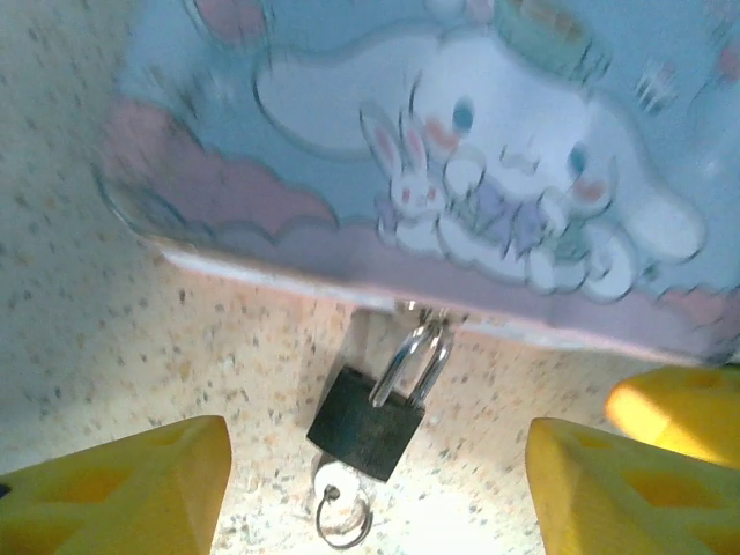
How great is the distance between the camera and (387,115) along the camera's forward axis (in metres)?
0.100

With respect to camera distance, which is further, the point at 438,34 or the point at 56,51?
the point at 56,51

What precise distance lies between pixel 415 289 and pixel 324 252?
0.021m

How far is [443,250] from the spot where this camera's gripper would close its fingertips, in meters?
0.044

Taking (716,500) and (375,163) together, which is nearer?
(716,500)

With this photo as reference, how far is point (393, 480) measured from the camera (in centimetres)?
16.9

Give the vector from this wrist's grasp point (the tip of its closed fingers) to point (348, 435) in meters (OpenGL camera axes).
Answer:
(-0.008, -0.018, -0.055)

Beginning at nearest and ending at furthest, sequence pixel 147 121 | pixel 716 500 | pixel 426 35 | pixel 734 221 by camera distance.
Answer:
pixel 716 500 → pixel 147 121 → pixel 426 35 → pixel 734 221

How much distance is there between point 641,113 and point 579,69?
0.023 metres

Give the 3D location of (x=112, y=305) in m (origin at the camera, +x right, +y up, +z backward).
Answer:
(-0.084, -0.009, -0.146)

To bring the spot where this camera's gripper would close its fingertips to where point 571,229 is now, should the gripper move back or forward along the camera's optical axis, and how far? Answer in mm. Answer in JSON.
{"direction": "forward", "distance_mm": 21}

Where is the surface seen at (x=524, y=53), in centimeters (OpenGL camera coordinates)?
(4.0, 5.8, -11.6)

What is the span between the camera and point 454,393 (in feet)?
0.594

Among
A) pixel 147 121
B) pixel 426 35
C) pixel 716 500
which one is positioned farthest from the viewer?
pixel 426 35

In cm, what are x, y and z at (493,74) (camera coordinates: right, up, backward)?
(3.1, 5.0, -11.2)

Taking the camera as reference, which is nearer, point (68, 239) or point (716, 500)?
point (716, 500)

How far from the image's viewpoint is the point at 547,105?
0.116 metres

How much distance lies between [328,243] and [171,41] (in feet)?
0.165

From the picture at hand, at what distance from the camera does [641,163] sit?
0.412ft

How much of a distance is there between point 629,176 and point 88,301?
16.7 centimetres

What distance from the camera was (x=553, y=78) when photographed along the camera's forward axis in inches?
4.66

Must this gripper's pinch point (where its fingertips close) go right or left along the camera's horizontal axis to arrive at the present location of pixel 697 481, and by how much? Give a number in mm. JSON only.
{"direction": "right", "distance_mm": 47}

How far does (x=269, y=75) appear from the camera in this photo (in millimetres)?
93

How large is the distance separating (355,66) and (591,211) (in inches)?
2.77

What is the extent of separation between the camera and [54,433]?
0.449 ft

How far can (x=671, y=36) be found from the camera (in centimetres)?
13.5

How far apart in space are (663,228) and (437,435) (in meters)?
0.107
